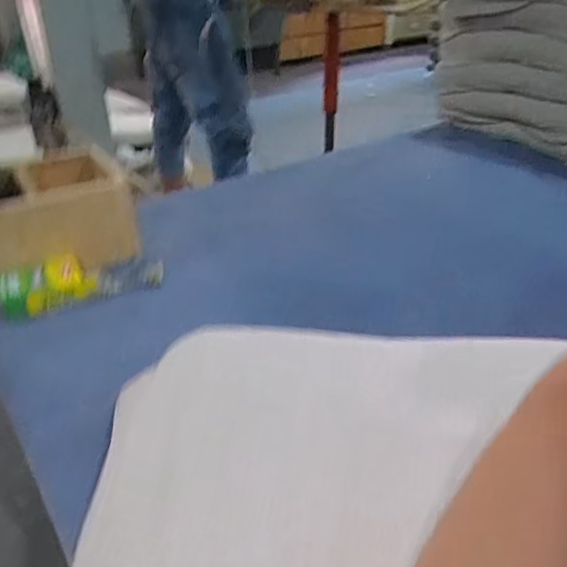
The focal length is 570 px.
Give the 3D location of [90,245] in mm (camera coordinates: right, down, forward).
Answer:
(-280, -55, 826)

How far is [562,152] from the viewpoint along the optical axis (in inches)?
46.40

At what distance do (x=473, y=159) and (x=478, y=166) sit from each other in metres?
0.024

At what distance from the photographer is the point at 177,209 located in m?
1.008

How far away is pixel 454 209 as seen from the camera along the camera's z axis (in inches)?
46.36

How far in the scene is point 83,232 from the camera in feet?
2.678

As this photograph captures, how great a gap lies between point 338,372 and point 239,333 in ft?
0.366

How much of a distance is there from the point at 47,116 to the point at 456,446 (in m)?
1.267

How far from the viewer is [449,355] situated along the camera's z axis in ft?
1.877

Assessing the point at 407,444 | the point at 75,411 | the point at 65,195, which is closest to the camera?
the point at 407,444

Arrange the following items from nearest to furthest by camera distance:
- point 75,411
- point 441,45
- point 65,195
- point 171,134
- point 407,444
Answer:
1. point 407,444
2. point 75,411
3. point 65,195
4. point 441,45
5. point 171,134

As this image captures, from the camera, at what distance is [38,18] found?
1.353 m

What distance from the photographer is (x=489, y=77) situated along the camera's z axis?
1267mm

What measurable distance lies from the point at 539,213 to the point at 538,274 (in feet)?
0.406

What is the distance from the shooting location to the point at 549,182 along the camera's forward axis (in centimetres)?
115.2

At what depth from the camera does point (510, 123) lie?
1.264 meters

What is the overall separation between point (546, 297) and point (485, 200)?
23.3 centimetres

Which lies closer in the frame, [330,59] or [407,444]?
[407,444]

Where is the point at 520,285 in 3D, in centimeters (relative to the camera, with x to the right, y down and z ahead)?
(46.8, 0.5, 110.9)

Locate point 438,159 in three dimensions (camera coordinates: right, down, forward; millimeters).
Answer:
(337, -271, 1225)

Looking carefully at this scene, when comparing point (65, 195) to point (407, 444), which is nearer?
point (407, 444)

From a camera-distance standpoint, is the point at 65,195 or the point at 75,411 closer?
the point at 75,411

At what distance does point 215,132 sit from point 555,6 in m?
0.857
